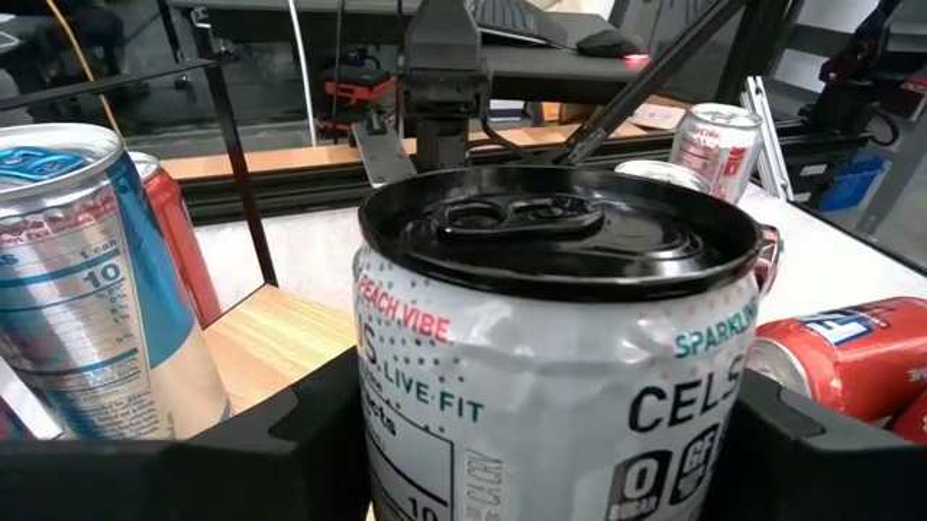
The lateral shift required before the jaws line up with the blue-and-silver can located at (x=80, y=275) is 119 mm left.
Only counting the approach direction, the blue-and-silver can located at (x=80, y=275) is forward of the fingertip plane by 24 mm.
